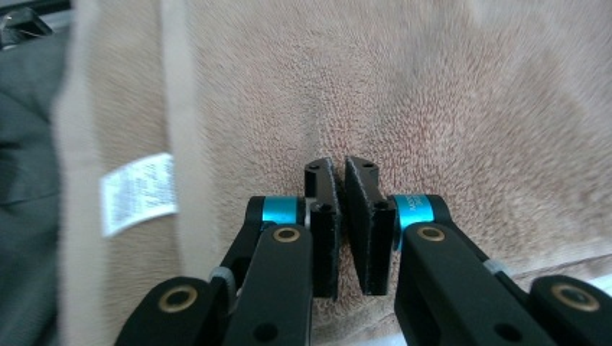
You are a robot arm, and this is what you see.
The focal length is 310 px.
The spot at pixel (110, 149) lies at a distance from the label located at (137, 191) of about 30 millimeters.
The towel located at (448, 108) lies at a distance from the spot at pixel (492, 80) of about 34 millimeters.
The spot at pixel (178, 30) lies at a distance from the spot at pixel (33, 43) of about 212 millimeters.
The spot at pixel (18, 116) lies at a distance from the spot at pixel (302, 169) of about 263 millimeters.
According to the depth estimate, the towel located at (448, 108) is 165 millimeters from the camera.
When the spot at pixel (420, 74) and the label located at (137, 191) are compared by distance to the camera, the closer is the label located at (137, 191).
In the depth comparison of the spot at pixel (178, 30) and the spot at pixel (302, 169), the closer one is the spot at pixel (302, 169).
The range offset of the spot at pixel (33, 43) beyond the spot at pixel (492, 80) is 132 millimeters.
